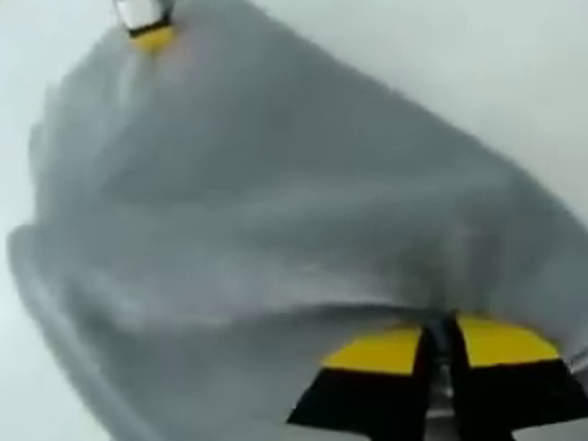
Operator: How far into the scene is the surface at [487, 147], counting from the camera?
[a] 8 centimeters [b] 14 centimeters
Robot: b
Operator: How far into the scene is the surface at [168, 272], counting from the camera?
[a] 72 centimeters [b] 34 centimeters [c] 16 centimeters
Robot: c
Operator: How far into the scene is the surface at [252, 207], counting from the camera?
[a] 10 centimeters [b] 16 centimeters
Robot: b
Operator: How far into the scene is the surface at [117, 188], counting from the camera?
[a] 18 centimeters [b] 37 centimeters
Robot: a
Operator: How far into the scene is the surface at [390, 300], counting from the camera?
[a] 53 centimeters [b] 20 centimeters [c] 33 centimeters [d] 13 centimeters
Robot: d
